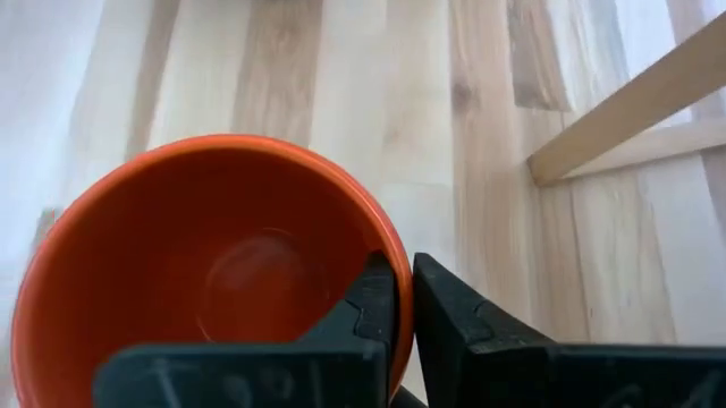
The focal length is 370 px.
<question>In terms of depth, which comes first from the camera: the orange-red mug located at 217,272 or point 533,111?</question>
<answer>the orange-red mug located at 217,272</answer>
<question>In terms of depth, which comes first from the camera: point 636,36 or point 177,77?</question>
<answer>point 177,77</answer>
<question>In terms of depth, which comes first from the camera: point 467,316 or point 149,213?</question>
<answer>point 467,316</answer>
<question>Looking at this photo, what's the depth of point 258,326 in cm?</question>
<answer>~13.5 centimetres</answer>
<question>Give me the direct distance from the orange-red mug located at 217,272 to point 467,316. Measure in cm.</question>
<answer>~9.9 centimetres</answer>
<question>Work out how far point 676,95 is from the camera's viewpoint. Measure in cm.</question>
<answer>~14.6 centimetres</answer>
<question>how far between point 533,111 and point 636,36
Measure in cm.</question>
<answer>~11.4 centimetres</answer>
